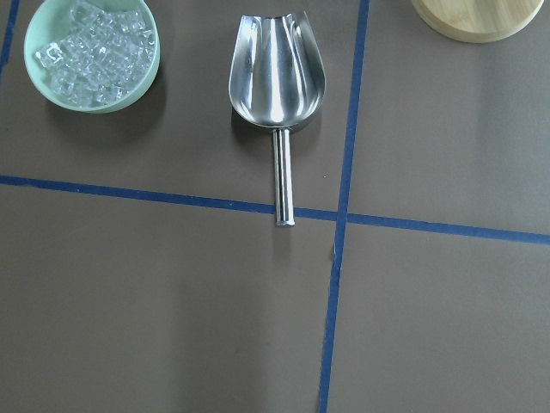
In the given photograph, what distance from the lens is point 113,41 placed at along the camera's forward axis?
408 mm

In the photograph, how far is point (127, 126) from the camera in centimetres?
43.9

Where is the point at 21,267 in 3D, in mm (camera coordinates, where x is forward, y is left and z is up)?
(430, 277, -67)

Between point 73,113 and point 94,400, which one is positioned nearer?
point 94,400

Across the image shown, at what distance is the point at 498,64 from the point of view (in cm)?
42.7

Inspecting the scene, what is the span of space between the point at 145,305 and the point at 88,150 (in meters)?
0.181

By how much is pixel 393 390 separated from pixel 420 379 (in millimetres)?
30

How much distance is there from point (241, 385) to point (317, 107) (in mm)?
294

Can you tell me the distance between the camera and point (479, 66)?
42.8 cm

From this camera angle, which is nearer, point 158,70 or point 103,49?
point 103,49

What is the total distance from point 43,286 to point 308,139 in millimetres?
327

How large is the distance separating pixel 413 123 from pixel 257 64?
0.581 ft

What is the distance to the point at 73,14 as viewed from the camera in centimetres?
41.2

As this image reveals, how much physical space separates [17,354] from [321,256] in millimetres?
340

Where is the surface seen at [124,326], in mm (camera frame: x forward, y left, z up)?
(420, 160, -128)

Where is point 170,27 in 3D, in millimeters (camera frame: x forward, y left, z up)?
(447, 119, 200)

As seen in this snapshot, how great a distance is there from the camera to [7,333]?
42.4 centimetres

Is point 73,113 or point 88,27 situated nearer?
point 88,27

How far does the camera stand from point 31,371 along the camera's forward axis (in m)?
0.420

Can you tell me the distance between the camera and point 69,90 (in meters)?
0.402

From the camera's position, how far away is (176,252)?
16.71 inches
